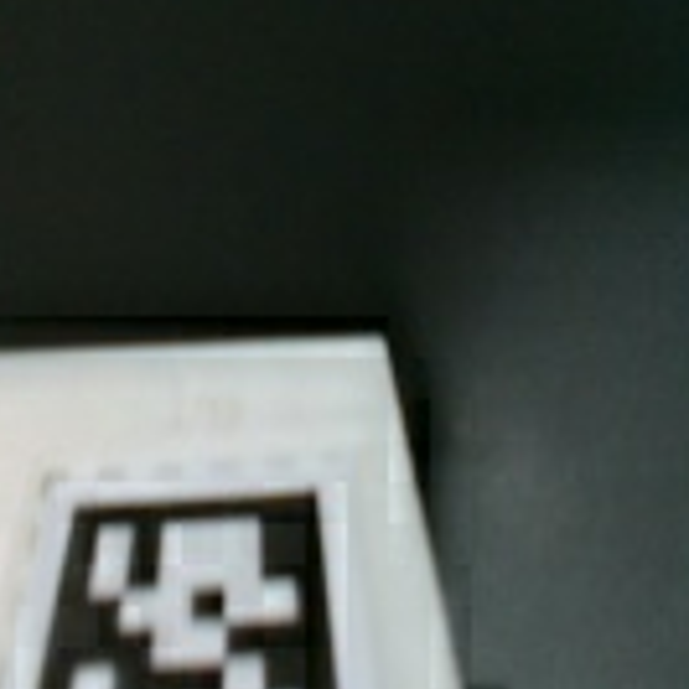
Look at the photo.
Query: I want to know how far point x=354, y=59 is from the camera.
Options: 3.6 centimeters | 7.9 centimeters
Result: 7.9 centimeters
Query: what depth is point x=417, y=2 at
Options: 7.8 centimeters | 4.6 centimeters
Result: 7.8 centimeters
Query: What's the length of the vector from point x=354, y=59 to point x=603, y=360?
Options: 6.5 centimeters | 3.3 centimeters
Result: 3.3 centimeters
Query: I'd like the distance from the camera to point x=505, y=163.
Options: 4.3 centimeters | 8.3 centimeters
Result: 8.3 centimeters
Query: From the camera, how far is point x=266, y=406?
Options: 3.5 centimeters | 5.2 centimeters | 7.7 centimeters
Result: 7.7 centimeters
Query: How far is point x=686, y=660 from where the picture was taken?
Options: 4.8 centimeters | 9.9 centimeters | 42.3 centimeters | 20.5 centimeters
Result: 9.9 centimeters
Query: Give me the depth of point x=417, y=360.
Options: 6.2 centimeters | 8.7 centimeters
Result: 8.7 centimeters
